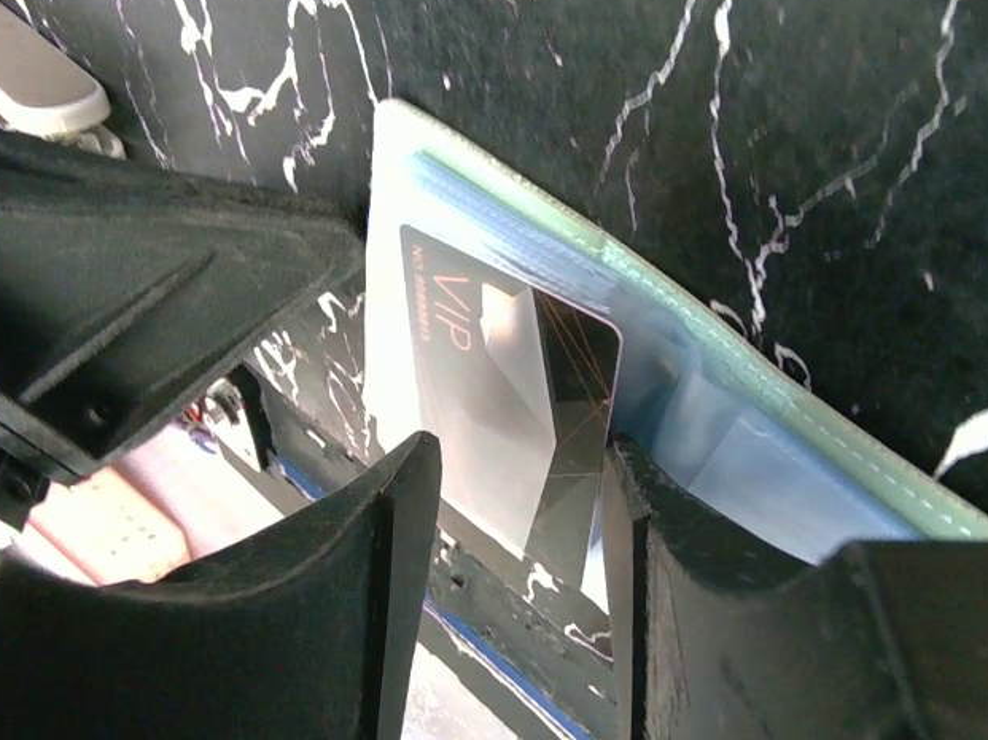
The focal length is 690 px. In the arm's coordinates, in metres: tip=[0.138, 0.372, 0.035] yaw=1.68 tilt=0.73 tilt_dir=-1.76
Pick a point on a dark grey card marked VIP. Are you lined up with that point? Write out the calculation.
Dark grey card marked VIP: pixel (513, 376)
Where the gripper would land if it went straight down: (523, 440)
Offset right in the picture ≈ -0.003 m
Offset up in the picture ≈ 0.016 m
Picture right, in the arm's axes = (cos(yaw), sin(yaw)) = (cos(1.68), sin(1.68)) = (-0.109, 0.994)
Picture up, in the arm's axes = (-sin(yaw), cos(yaw)) = (-0.994, -0.109)
Move = offset right × picture right + offset up × picture up = -0.003 × (-0.109, 0.994) + 0.016 × (-0.994, -0.109) = (-0.016, -0.005) m
Goal = tip + move = (0.138, 0.372) + (-0.016, -0.005) = (0.122, 0.367) m
Distance to move = √((-0.016)² + (-0.005)²) = 0.017 m
Lined up (within 0.02 m)? 0.017 < 0.02, so yes
